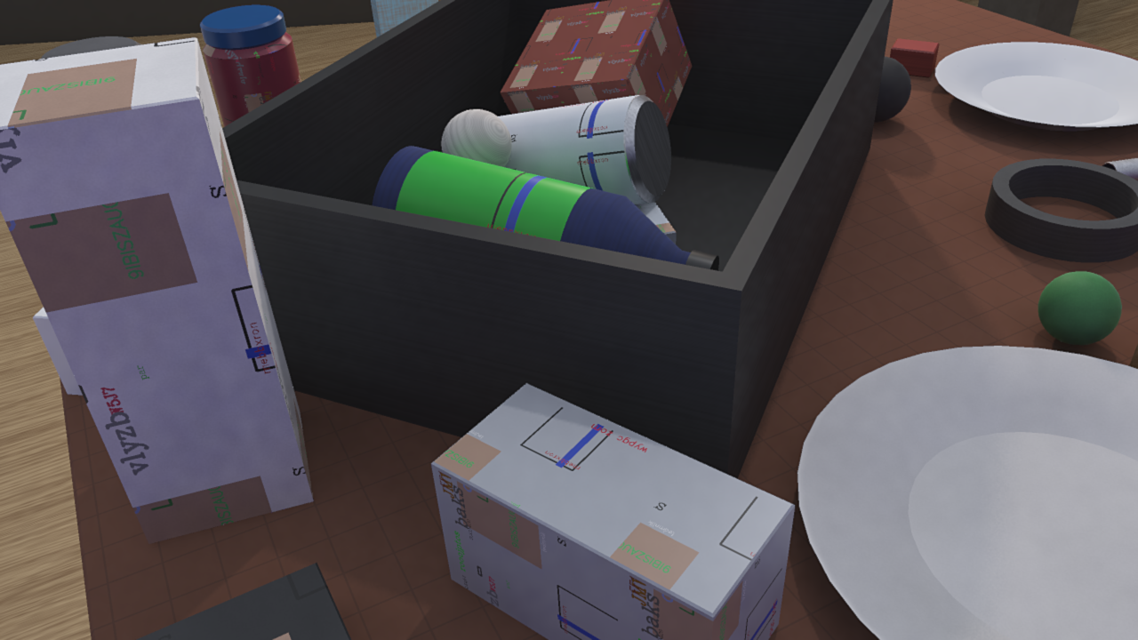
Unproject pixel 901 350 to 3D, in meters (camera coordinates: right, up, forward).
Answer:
(0.182, -0.017, 0.516)

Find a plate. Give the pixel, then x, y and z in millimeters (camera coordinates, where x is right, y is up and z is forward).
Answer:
[1045, 84], at (404, 199, 797)

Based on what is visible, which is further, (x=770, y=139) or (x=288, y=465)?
(x=770, y=139)

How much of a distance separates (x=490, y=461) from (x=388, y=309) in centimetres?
11.6

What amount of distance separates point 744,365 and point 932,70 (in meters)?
0.556

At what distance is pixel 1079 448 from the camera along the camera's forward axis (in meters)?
0.443

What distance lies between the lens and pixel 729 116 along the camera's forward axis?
0.742 metres

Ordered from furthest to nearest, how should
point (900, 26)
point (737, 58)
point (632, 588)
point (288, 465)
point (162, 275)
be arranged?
point (900, 26) > point (737, 58) > point (288, 465) > point (162, 275) > point (632, 588)

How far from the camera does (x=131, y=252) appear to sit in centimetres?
34.8

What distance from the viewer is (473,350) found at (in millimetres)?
435

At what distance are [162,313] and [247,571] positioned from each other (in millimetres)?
122

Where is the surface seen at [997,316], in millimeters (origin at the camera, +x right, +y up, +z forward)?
(245, 2, 538)

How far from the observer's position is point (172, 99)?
32.4 cm

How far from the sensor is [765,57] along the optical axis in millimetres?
704

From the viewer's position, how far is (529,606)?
1.213 feet

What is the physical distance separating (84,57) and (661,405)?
10.63 inches

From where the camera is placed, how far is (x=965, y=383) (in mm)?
471

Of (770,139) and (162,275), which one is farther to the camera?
(770,139)
